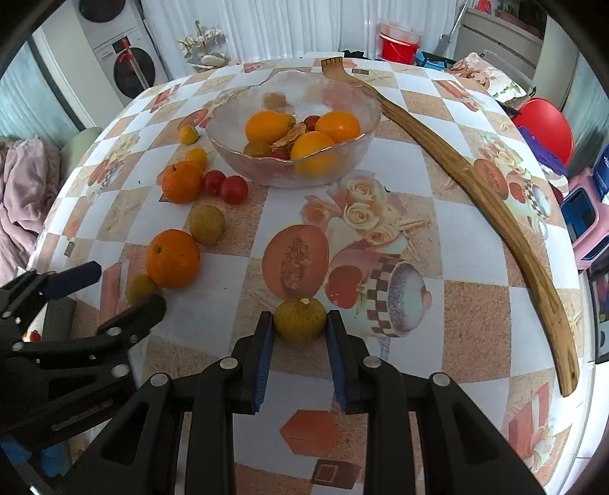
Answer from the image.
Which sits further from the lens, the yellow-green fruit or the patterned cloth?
When the patterned cloth and the yellow-green fruit are compared by camera distance, the farther is the patterned cloth.
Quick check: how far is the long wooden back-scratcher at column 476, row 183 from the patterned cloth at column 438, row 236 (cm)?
The long wooden back-scratcher and the patterned cloth are 7 cm apart.
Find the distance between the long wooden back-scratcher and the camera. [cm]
The distance from the camera to the long wooden back-scratcher comes out to 14 cm.
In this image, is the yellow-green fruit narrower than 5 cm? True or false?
True.
